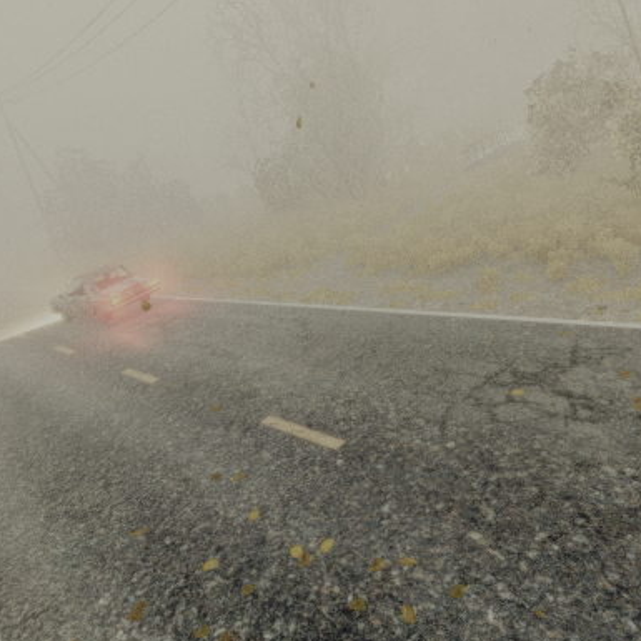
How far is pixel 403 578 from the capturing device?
4293 millimetres

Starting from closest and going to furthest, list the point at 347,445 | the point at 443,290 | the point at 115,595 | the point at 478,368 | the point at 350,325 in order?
1. the point at 115,595
2. the point at 347,445
3. the point at 478,368
4. the point at 350,325
5. the point at 443,290

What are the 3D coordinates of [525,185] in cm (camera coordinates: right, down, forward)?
(626, -417, 1625)

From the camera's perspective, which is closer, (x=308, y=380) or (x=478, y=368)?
(x=478, y=368)

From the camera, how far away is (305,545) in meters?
4.94

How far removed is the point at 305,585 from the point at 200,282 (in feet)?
48.7

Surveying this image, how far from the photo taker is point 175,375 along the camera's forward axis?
32.4ft

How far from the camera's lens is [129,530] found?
6012mm

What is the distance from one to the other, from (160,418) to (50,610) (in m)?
3.33

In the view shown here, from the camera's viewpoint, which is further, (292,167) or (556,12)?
(556,12)

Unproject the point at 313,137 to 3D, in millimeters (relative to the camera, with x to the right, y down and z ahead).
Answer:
(-331, -8518, 24175)

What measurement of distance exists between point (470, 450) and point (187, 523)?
120 inches

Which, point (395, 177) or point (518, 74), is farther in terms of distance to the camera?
point (518, 74)

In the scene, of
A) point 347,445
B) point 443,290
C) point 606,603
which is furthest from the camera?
point 443,290

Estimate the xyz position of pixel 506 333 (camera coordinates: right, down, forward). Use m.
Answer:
(2.65, 0.17, 7.67)

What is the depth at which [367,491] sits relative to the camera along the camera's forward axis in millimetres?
5334

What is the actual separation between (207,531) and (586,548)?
11.4 ft

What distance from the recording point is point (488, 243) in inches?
482

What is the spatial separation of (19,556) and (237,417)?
3.01 meters

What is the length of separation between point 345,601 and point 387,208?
17203mm

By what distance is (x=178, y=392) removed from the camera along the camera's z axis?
358 inches

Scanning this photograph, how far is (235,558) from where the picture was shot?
5075mm
